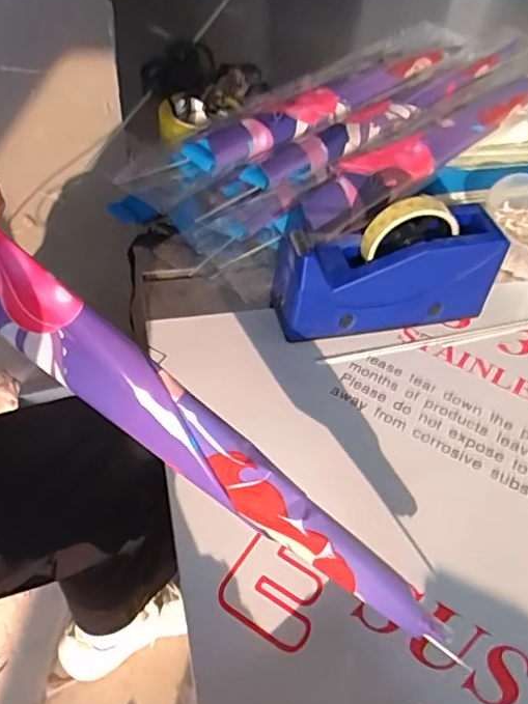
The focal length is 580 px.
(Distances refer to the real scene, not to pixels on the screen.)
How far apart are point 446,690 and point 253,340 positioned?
1.109ft

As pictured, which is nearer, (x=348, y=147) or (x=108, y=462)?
(x=108, y=462)

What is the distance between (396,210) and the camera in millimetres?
531

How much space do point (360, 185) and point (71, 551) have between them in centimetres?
48.8

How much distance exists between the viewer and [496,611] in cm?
42.1

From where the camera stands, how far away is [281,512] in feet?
1.11

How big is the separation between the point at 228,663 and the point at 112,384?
21.6 cm

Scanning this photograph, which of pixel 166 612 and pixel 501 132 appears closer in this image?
pixel 166 612

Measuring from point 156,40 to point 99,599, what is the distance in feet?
2.88

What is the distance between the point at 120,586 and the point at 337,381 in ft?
1.06

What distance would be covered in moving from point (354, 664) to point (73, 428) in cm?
27.6

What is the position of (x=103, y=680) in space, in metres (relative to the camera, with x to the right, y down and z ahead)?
(-0.219, 0.448, 0.749)

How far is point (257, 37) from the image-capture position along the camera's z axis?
122.9 centimetres

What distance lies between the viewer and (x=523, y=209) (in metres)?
0.73

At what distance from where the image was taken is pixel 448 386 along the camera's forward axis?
55.7cm

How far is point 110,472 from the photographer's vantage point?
47.6 cm

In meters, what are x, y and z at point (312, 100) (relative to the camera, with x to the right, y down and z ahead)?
(0.057, -0.310, 0.753)

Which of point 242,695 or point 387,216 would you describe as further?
point 387,216

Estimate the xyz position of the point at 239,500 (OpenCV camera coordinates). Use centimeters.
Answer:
(-1.6, 8.9, 34.0)

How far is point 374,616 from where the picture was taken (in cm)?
41.0

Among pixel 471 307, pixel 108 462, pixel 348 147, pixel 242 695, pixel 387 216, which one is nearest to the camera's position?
pixel 242 695

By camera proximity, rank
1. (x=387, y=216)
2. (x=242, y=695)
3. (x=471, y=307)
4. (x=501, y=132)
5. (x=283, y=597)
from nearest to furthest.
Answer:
1. (x=242, y=695)
2. (x=283, y=597)
3. (x=387, y=216)
4. (x=471, y=307)
5. (x=501, y=132)

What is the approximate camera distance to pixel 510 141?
0.86 meters
